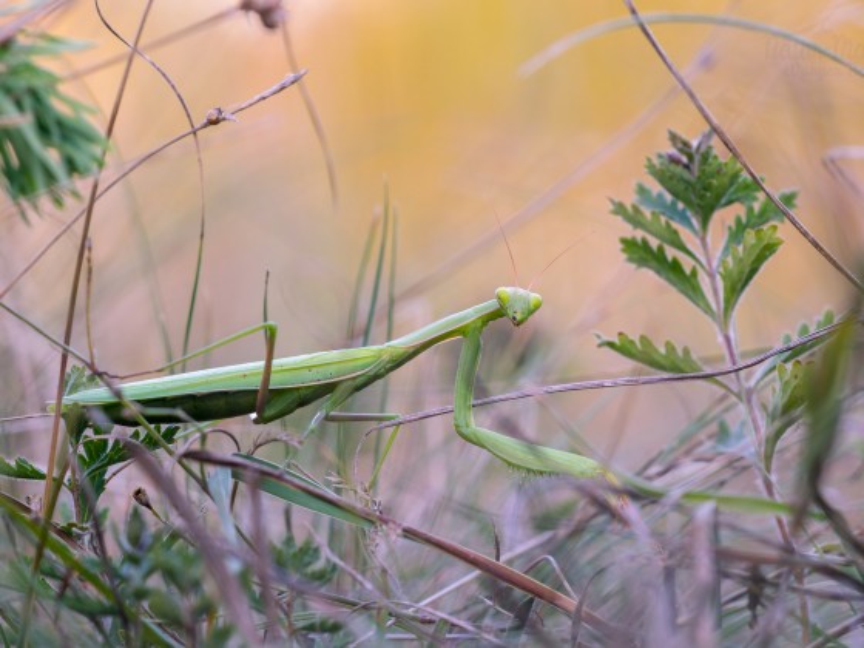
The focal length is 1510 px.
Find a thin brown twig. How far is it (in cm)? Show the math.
Position in the image: (616, 380)
Endpoints: (371, 431), (838, 324)
Size in pixels = √((838 - 371)² + (431 - 324)²) = 479 px
Actual size ≈ 6.4 cm
Distance = focal length × actual size / size in pixels = 1510 × 6.4 / 479 = 20.2 cm
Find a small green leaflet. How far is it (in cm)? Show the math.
Position in the image: (654, 354)
Endpoints: (600, 340), (702, 367)
Size in pixels = √((702 - 600)² + (367 - 340)²) = 106 px
Actual size ≈ 1.5 cm
Distance = focal length × actual size / size in pixels = 1510 × 1.5 / 106 = 21.4 cm
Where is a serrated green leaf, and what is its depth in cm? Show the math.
Position in the image: (701, 179)
Endpoints: (648, 159), (752, 201)
Size in pixels = √((752 - 648)² + (201 - 159)²) = 112 px
Actual size ≈ 1.7 cm
Distance = focal length × actual size / size in pixels = 1510 × 1.7 / 112 = 22.9 cm
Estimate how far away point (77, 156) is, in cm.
22.5
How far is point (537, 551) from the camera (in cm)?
22.4
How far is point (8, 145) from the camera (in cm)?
22.2
